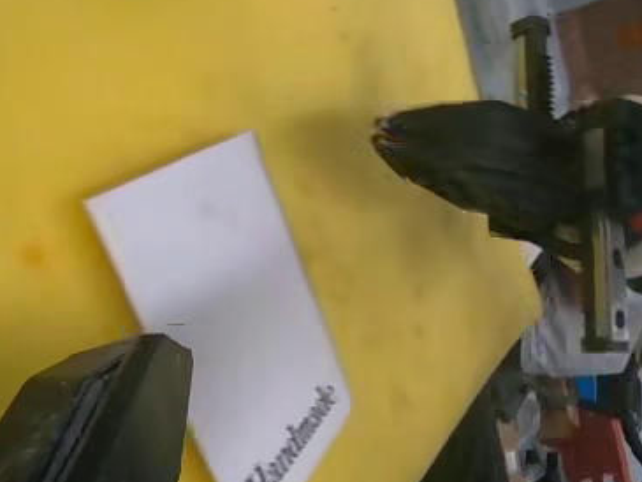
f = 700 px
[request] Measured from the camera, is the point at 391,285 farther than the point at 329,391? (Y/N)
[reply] Y
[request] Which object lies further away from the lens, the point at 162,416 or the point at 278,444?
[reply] The point at 278,444
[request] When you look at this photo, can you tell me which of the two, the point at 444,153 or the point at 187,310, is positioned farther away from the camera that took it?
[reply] The point at 444,153
